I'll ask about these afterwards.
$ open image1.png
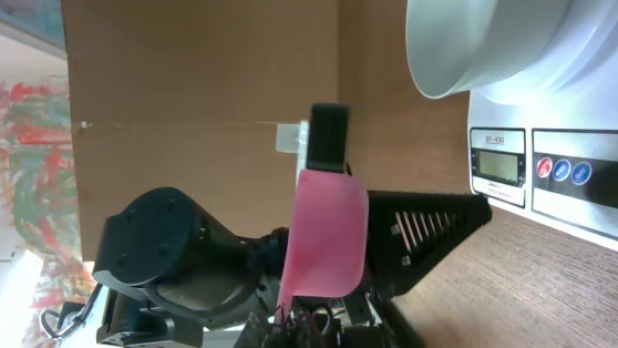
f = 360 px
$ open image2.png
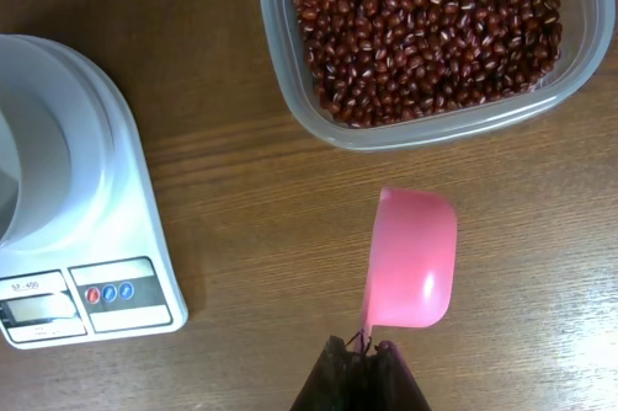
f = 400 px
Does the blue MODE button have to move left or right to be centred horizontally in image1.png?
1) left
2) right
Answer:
1) left
